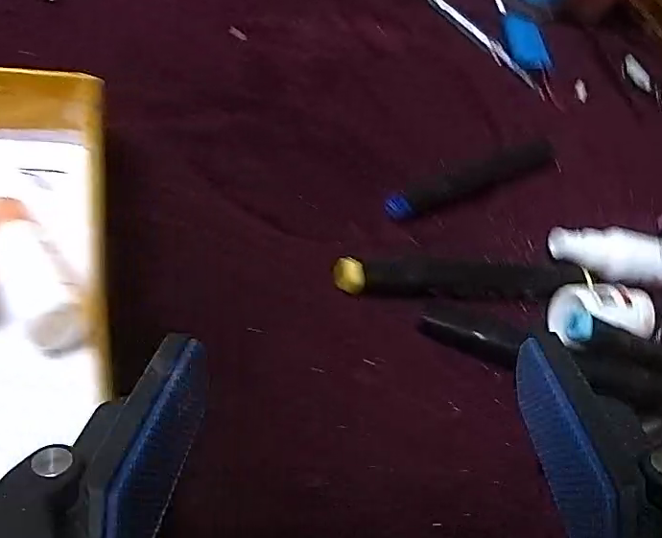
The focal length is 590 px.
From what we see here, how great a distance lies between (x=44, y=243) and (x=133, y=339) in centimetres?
5.6

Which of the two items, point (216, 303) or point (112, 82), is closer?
point (216, 303)

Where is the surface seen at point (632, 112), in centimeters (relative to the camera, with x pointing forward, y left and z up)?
(48.1, -27.8, 13.8)

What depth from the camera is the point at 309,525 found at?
208mm

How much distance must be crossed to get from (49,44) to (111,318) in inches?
7.18

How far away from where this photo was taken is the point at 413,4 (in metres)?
0.454

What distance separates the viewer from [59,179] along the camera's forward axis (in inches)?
9.71

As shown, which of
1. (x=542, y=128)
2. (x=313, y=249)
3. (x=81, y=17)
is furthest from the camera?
(x=542, y=128)

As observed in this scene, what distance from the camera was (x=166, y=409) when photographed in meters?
0.094

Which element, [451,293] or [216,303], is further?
[451,293]

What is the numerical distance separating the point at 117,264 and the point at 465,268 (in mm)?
166

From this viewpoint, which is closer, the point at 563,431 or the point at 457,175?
the point at 563,431

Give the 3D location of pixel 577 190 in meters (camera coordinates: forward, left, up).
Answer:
(0.382, -0.170, 0.051)

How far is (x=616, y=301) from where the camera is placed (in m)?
0.281

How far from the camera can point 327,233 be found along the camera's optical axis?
29.1 cm

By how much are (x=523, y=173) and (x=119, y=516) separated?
0.346 m

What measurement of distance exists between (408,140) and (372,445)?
0.194 metres

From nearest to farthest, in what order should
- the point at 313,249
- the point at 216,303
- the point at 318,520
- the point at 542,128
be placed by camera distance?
the point at 318,520, the point at 216,303, the point at 313,249, the point at 542,128

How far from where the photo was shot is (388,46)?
0.405 meters

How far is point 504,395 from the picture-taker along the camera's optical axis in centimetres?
26.8

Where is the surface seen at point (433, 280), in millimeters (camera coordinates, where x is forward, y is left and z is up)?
(282, -49, -6)

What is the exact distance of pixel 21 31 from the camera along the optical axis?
299mm
